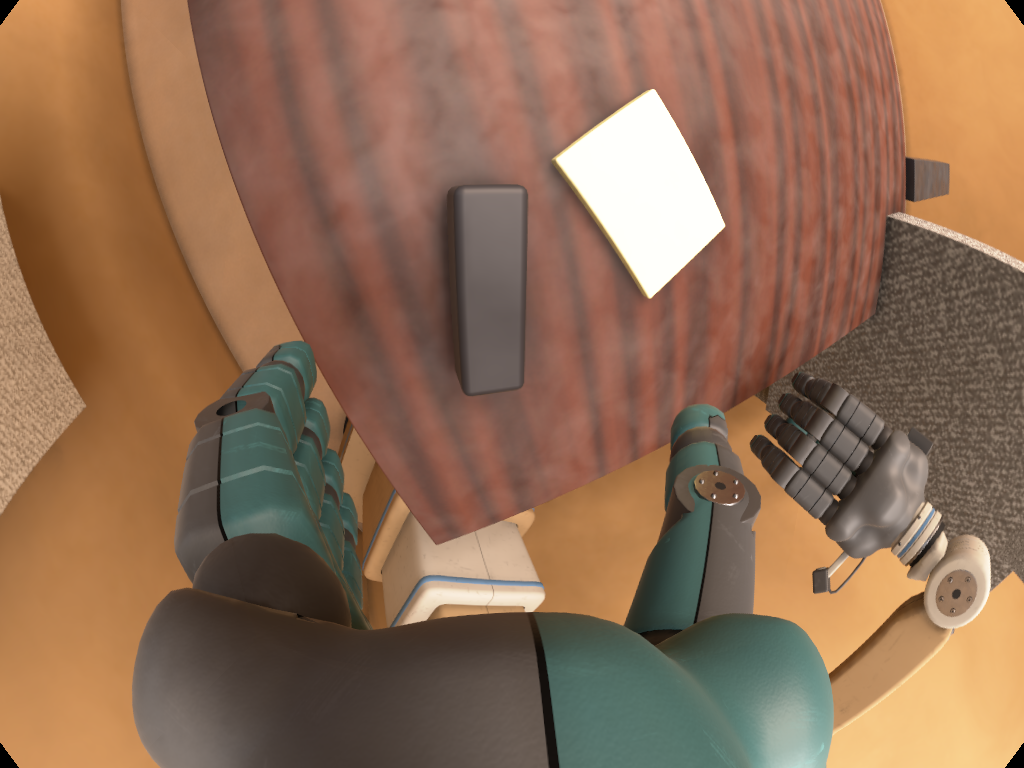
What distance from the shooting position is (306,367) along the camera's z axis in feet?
0.45

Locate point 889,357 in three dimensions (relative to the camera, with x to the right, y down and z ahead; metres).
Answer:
(0.674, -0.047, 0.430)

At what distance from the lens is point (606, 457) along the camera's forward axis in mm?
360

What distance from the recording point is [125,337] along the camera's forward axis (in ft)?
1.49

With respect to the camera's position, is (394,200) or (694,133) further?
(694,133)

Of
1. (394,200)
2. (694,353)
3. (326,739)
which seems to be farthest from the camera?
(694,353)

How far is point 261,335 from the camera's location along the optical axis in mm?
882

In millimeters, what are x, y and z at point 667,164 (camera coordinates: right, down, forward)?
(112, -159, 224)

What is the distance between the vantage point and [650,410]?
1.140 feet

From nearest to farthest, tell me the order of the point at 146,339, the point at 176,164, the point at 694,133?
the point at 694,133
the point at 146,339
the point at 176,164

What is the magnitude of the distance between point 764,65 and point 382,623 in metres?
1.49

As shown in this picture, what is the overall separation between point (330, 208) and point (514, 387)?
0.534 feet

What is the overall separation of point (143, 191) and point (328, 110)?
94.5 cm

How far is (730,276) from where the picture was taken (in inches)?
11.84

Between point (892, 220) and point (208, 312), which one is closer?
point (892, 220)

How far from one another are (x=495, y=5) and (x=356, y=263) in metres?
0.19

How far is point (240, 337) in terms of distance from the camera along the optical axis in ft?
2.83

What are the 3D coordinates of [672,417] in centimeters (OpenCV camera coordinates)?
(16.5, 3.4, 36.3)

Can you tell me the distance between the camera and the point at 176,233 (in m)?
0.66

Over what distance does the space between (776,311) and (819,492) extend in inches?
7.91

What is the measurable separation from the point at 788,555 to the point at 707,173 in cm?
109.9

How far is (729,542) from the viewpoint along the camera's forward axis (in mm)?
85

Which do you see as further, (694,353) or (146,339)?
(146,339)
